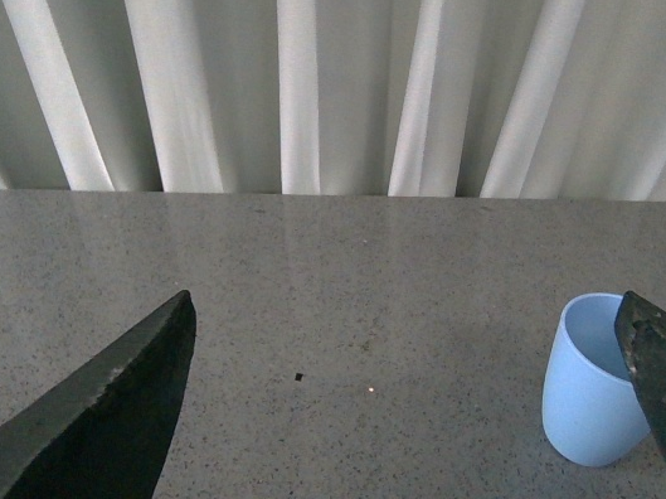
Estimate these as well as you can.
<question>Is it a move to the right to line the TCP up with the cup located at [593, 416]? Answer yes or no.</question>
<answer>Yes.</answer>
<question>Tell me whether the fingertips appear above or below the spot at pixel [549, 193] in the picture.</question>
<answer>Below.</answer>
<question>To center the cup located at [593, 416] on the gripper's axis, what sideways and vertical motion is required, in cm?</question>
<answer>Right: 13.9 cm / down: 19.6 cm.</answer>
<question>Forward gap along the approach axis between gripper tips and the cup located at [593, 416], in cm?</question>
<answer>12.2 cm.</answer>
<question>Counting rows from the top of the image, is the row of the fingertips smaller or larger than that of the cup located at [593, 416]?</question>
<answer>Smaller.</answer>
